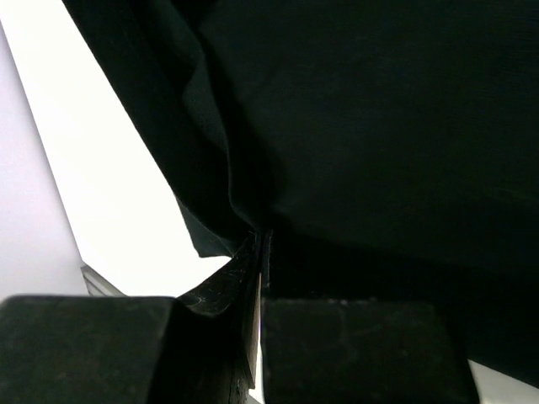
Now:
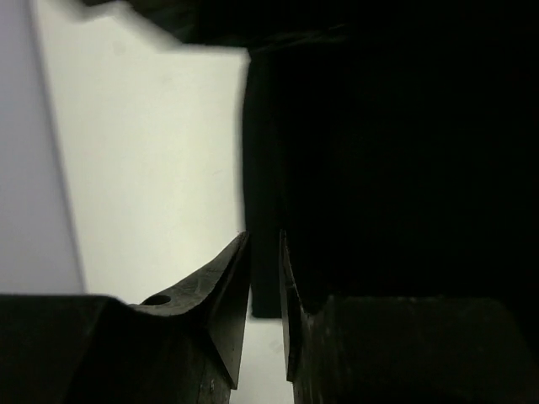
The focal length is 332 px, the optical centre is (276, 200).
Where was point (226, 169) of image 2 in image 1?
hidden
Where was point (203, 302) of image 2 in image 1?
on the gripper
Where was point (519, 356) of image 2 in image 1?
on the gripper
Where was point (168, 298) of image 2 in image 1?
on the gripper
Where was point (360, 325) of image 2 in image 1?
on the gripper
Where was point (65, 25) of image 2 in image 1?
out of view
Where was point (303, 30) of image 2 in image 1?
moved
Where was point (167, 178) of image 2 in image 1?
[111, 123]
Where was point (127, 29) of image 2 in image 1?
out of view
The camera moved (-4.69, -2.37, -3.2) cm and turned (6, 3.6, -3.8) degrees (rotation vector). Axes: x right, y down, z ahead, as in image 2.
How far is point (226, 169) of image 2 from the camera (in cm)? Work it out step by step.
Match in image 1: hidden, so can't triangulate
Estimated depth ≈ 23.0 cm
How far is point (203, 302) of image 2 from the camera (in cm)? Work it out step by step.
Match in image 1: it moves with the camera, so can't triangulate
Estimated depth ≈ 7.4 cm
